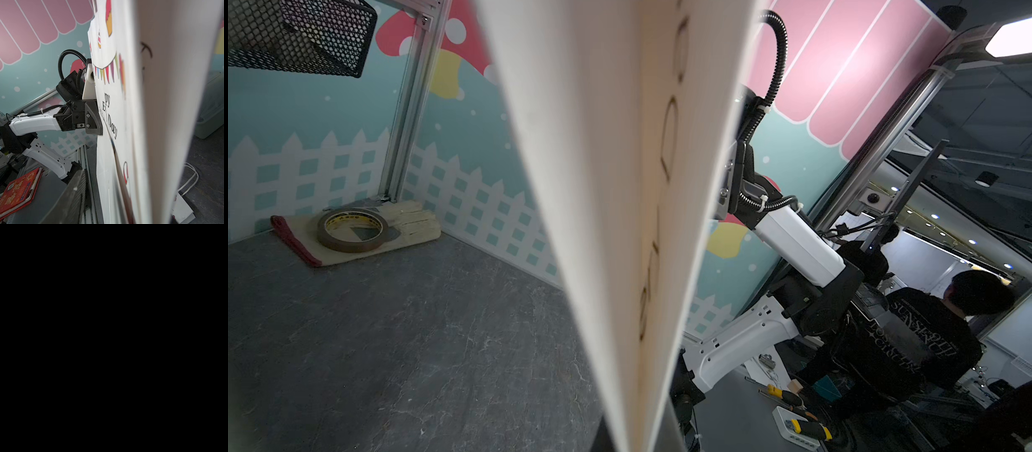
<question>Depth estimate for the surface at column 34, row 31, please. Use inches.</question>
<answer>Approx. 23.9 inches</answer>
<question>what is distance of the surface at column 3, row 57 to the camera
Use inches.</question>
<answer>Approx. 23.9 inches</answer>
<question>Is the surface at column 31, row 145 in excess of 12 inches from the lens? Write 1 for yes and 0 for no.</question>
<answer>1</answer>
